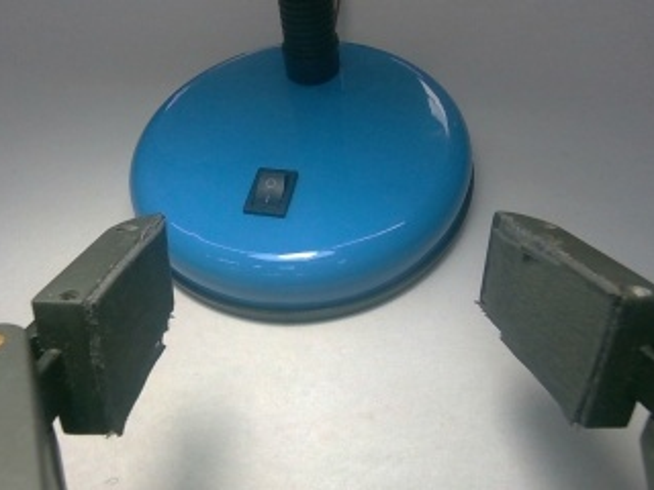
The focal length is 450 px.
Can you tell me whether the spot at 242,86 or the black rocker switch at 270,192 is closer to the camera?
Answer:
the black rocker switch at 270,192
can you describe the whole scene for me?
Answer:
a shiny blue round base, probably from a desk lamp, rests on a plain whitish surface, with a black rocker switch on top and a black ribbed stem rising from the back. two worn, dark gripper fingers reach in from the left and right, open and not touching it. nothing else is sitting on the surface in view.
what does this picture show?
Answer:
a round, glossy blue base with a black switch and a black ribbed neck sits on a pale surface between two dark gripper jaws.
The spot at 23,76 and the black rocker switch at 270,192: distance? Roughly is fine.
Answer:
~21 centimetres
